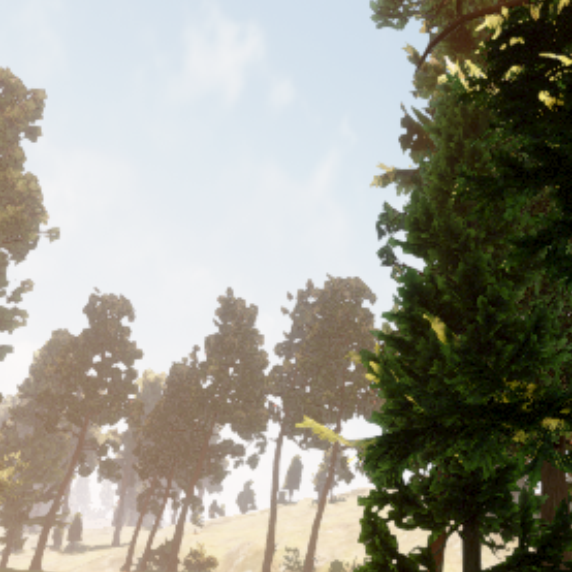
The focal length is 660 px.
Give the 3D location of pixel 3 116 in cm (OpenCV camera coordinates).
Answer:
(-2586, -1524, 7278)

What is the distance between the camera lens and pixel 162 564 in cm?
7640

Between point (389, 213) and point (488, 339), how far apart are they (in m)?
8.94

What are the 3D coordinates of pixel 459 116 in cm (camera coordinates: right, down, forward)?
(606, -565, 2288)

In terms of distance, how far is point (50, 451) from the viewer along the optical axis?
8375 centimetres

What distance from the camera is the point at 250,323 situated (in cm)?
7420

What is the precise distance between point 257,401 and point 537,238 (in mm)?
67710

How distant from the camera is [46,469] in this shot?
8265 cm

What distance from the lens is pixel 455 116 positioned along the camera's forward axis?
2351 centimetres

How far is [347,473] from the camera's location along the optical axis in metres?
73.5

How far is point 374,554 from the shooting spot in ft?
52.5

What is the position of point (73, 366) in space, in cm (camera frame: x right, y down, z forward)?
(-2247, 956, 7787)

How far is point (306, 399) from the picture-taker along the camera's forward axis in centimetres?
6955

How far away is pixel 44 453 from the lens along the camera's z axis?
83587mm

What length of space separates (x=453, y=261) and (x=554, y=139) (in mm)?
13705
